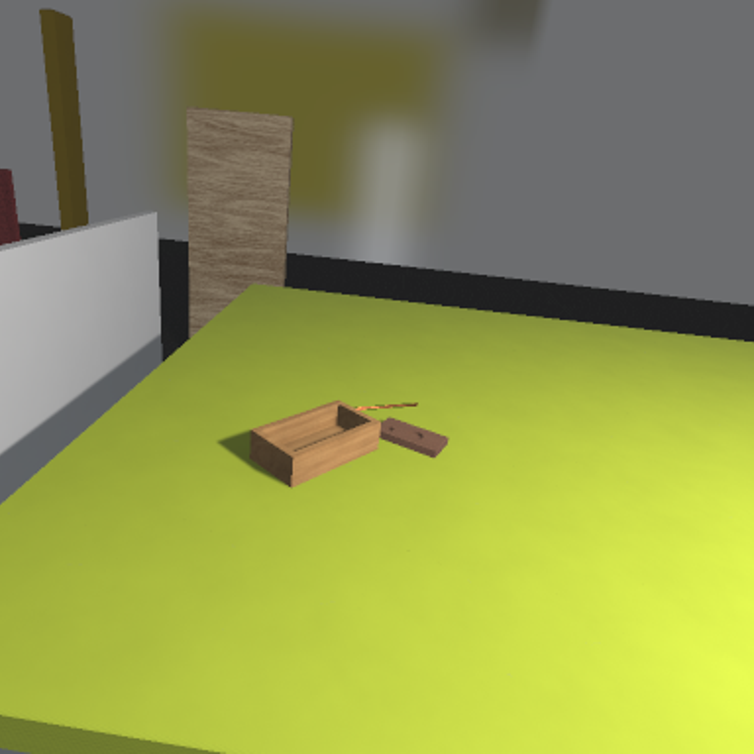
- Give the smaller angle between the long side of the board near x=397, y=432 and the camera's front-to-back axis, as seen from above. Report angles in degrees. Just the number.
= 65
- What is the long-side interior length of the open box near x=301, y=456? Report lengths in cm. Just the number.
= 10
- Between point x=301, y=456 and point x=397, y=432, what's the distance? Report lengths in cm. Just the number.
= 13
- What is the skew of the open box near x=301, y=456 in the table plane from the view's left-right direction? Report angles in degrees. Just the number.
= 48
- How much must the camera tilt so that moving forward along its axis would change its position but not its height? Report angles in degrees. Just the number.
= 22
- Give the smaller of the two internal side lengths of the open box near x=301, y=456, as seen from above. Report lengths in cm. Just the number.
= 5
